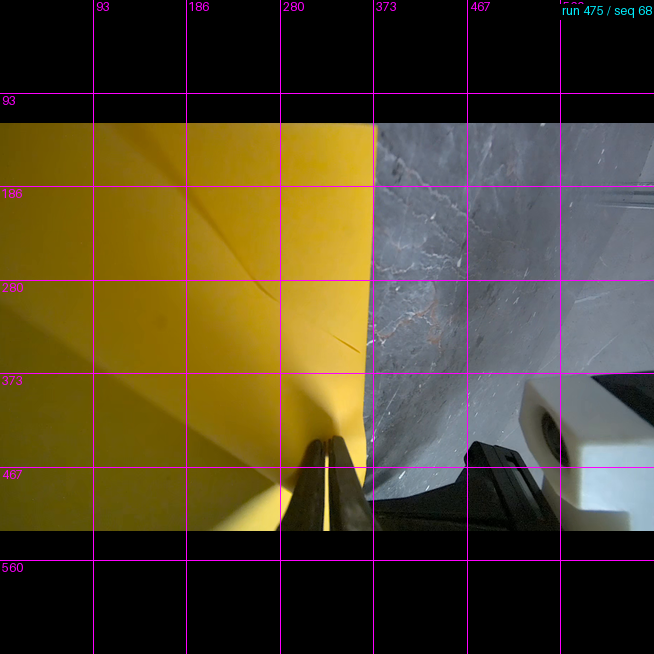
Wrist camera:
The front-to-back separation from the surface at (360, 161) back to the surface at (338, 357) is 0.023 metres.
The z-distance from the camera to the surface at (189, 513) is 0.068 metres.
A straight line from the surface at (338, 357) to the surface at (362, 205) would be 0.045 metres long.
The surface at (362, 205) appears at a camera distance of 0.065 metres.
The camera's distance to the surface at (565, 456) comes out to 0.085 metres.
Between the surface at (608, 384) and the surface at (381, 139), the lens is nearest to the surface at (381, 139).
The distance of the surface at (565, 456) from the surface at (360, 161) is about 0.114 metres.
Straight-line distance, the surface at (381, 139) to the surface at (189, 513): 0.108 metres.
